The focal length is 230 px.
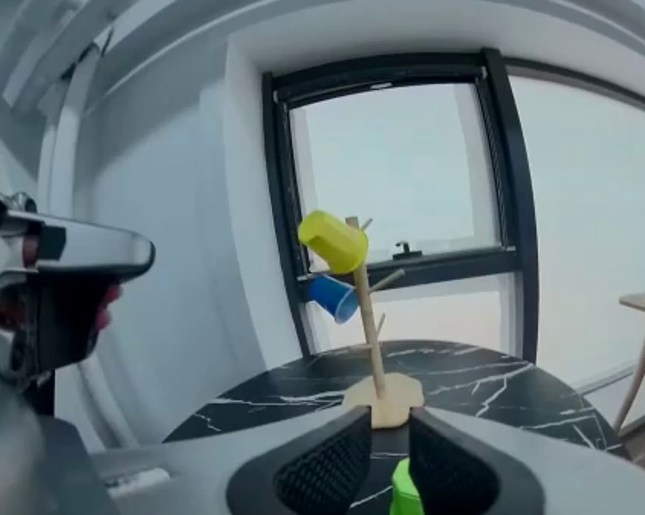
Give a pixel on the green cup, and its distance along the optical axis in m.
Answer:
[407, 500], 0.125 m

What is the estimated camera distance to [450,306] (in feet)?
2.675

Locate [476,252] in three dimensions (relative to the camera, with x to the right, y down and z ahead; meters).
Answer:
(0.575, -0.033, 0.747)

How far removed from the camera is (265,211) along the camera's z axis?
0.840m

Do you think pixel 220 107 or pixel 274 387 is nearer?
pixel 274 387

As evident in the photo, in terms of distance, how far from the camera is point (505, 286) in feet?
2.438

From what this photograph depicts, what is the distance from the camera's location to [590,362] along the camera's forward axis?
58.3 cm

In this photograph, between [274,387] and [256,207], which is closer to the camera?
[274,387]

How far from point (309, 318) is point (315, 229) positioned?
70.2 cm

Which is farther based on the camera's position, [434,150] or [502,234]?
[434,150]

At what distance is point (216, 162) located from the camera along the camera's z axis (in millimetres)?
646

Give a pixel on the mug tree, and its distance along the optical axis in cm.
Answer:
(376, 344), 36.5 cm

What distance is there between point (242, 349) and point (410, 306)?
0.630 metres

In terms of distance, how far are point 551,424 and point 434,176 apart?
0.890 m

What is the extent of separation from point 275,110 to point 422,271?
861mm

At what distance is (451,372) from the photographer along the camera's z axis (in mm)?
392

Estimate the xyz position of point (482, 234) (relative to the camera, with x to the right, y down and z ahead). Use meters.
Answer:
(0.639, -0.114, 0.792)

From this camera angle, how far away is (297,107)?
2.931 ft

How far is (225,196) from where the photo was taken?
0.640 meters
